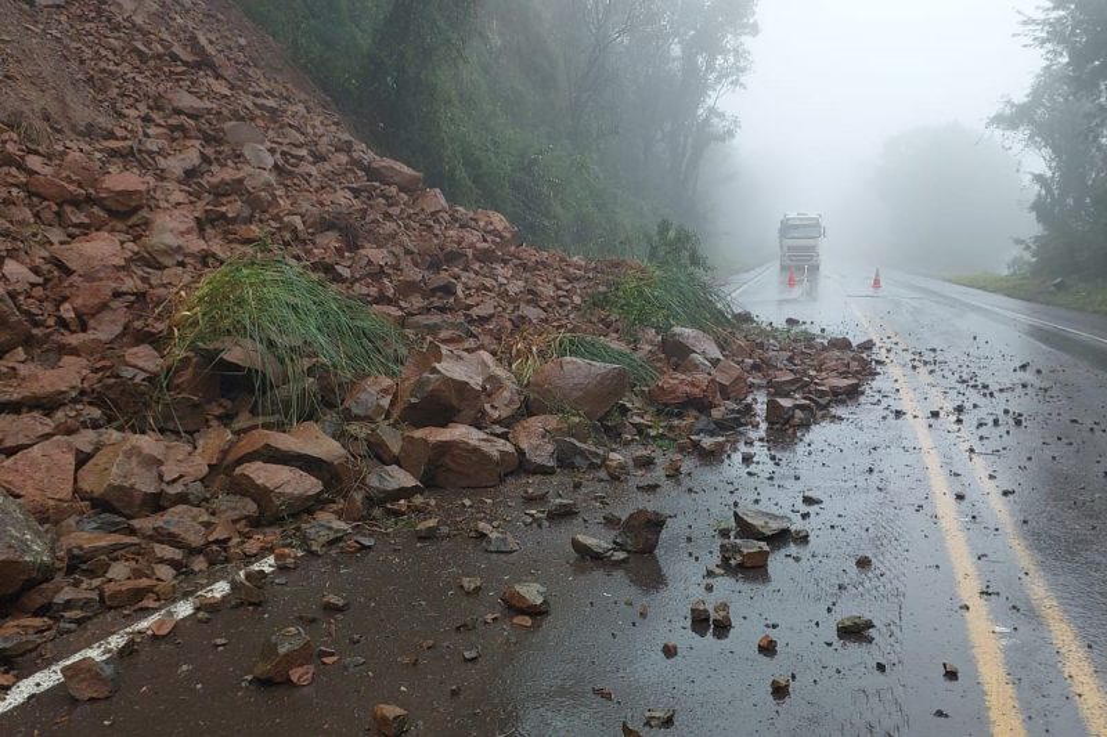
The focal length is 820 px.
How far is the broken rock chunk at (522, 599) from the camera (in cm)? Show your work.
Edges: (500, 599), (548, 599)
True size ≈ 24.0 cm
Size in the image = 548 − 500 = 48 px
Distance = focal length × true size ÷ size in the image = 820 × 24.0 ÷ 48 = 410.0 cm
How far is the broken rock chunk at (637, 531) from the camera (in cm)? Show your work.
Edges: (646, 508), (629, 553)
True size ≈ 28.7 cm
Size in the image = √((646 − 629)² + (553 − 508)²) = 48 px
Distance = focal length × true size ÷ size in the image = 820 × 28.7 ÷ 48 = 490.3 cm
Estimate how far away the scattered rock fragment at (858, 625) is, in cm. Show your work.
Edges: (836, 627), (874, 624)
True size ≈ 18.3 cm
Size in the image = √((874 − 836)² + (627 − 624)²) = 38 px
Distance = focal length × true size ÷ size in the image = 820 × 18.3 ÷ 38 = 394.9 cm
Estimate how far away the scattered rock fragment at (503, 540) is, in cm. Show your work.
Edges: (483, 543), (519, 545)
True size ≈ 21.7 cm
Size in the image = √((519 − 483)² + (545 − 543)²) = 36 px
Distance = focal length × true size ÷ size in the image = 820 × 21.7 ÷ 36 = 494.3 cm
